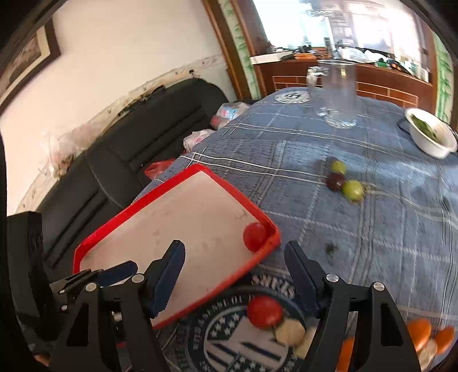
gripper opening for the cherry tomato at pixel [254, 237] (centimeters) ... 3
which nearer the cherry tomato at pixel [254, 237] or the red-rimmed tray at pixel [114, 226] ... cherry tomato
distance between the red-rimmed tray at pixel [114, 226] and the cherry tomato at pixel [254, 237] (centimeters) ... 24
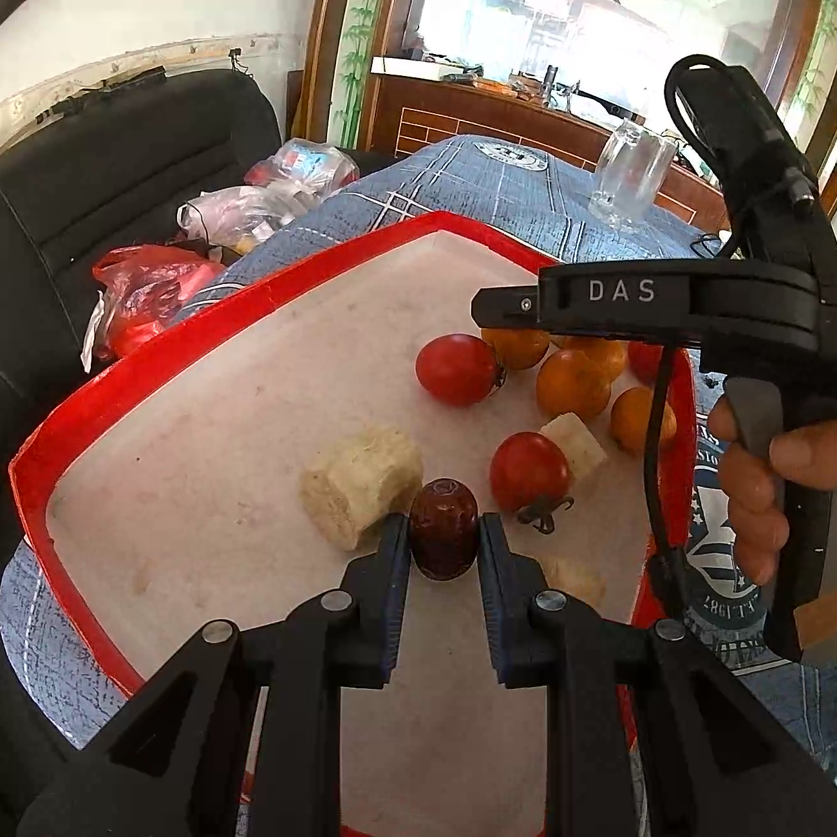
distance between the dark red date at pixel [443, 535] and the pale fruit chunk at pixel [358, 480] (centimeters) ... 3
